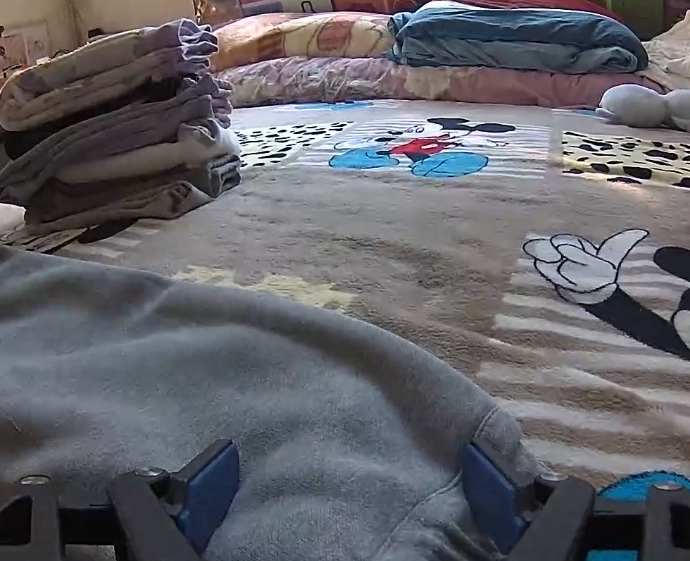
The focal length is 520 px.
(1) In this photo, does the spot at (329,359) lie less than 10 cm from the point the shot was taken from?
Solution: nope
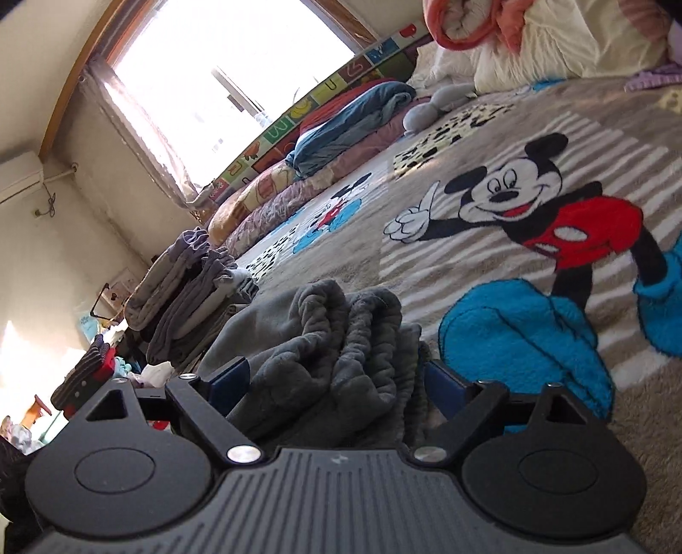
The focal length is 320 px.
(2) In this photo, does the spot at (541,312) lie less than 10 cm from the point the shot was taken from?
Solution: nope
